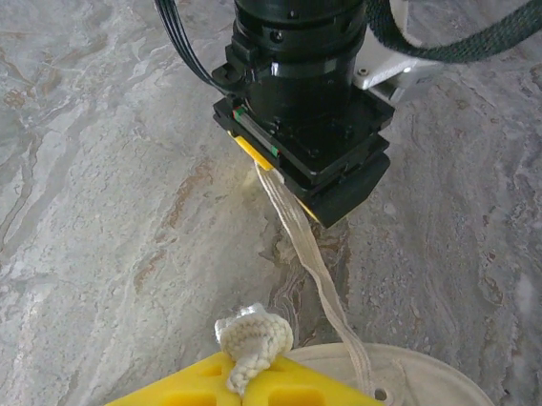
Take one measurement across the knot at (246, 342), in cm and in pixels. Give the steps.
Physical span ≈ 1.3 cm
Opposite edges: (229, 325), (268, 366)
Span in pixels = √((268 - 229)² + (366 - 325)²) = 57 px
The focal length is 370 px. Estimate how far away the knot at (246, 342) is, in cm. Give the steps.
Depth = focal length · physical span / span in pixels = 370 · 1.3 / 57 = 8.4 cm
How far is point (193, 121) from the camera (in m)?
0.33
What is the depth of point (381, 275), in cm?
27.2
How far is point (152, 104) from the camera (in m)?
0.33
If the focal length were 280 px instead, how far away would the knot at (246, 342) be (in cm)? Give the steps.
Depth = focal length · physical span / span in pixels = 280 · 1.3 / 57 = 6.4 cm
